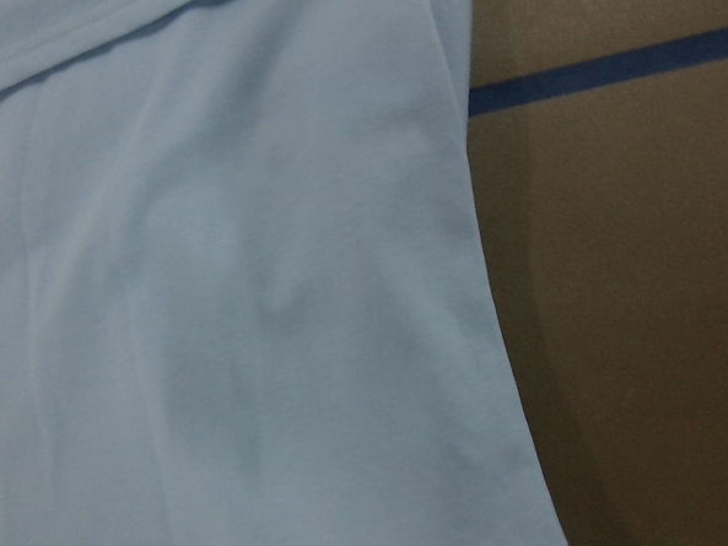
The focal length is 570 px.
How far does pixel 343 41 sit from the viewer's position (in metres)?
0.217

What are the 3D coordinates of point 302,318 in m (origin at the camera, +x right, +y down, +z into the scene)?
(-0.022, 0.017, 0.206)

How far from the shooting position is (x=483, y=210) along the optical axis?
0.197m

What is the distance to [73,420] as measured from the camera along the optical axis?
0.230 metres

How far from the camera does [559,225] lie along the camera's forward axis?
18.9cm

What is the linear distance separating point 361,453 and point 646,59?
0.530 ft

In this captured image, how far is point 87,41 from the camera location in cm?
24.9

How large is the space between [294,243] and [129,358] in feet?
0.271

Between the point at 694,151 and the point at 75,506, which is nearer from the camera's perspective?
the point at 694,151

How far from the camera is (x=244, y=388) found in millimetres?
210

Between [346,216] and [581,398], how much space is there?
0.326 feet

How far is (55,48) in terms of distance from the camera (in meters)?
0.254

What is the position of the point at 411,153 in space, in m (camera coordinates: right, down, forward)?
(0.017, -0.042, 0.203)

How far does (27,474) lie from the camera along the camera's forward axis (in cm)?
23.3

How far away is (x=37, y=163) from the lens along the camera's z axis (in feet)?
0.819

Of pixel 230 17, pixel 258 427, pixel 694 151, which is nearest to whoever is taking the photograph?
pixel 694 151

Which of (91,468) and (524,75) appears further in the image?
(91,468)

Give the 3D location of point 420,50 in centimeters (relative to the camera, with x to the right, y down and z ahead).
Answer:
(2.0, -8.0, 20.6)

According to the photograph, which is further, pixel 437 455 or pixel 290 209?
pixel 290 209

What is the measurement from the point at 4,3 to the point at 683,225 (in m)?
0.307

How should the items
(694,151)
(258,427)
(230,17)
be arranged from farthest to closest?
1. (230,17)
2. (258,427)
3. (694,151)

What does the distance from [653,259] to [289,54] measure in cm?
15.1
